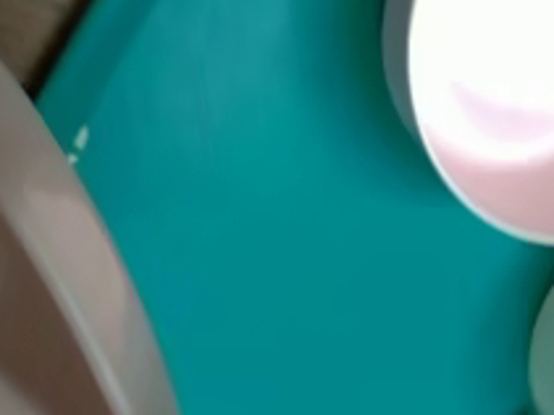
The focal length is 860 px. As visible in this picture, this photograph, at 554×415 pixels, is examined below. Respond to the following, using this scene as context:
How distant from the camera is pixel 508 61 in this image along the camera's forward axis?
28.5cm

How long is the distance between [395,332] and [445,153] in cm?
7.2

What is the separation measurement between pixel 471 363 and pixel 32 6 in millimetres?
198

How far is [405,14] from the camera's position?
0.763 feet

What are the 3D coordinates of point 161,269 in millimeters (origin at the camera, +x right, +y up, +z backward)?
(-38, -20, -276)

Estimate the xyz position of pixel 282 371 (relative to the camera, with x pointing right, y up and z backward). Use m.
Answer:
(0.001, -0.058, -0.298)

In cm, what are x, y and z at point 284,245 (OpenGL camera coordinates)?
(0.2, -1.3, -28.6)

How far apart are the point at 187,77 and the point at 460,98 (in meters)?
0.088

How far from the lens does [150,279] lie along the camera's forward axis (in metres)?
0.276

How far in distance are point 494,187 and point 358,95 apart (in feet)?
0.168

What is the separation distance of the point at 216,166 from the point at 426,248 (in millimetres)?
82

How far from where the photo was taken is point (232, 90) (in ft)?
0.877

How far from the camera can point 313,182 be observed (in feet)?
0.930

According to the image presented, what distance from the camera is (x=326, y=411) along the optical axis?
30.8cm

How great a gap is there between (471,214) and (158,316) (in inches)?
4.48

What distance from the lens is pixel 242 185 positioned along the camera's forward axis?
27.6cm

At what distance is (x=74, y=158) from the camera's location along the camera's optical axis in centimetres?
25.8

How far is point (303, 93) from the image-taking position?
10.81 inches
